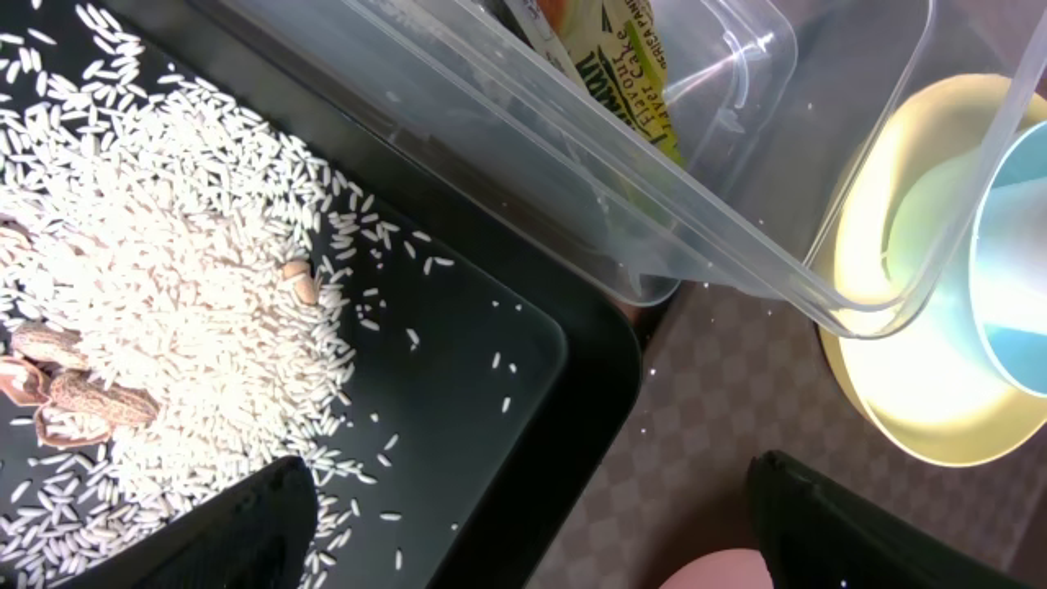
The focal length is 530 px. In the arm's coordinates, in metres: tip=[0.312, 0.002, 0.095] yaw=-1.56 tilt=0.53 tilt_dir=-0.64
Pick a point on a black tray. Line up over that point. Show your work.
Black tray: pixel (491, 352)
Where the gripper would land: (429, 375)
Gap right in the picture ≈ 0.023 m
Gap up in the picture ≈ 0.008 m
Picture right, in the arm's axes = (cos(yaw), sin(yaw)) = (cos(-1.56), sin(-1.56)) = (0.011, -1.000)
Picture up, in the arm's axes = (-sin(yaw), cos(yaw)) = (1.000, 0.011)
Move = gap right × picture right + gap up × picture up = 0.023 × (0.011, -1.000) + 0.008 × (1.000, 0.011) = (0.008, -0.023) m
Goal = tip + move = (0.312, 0.002) + (0.008, -0.023) = (0.320, -0.021) m
Length of the move = √(0.008² + (-0.023)²) = 0.024 m
Already lined up (within 0.02 m)? 0.024 ≥ 0.02, so no
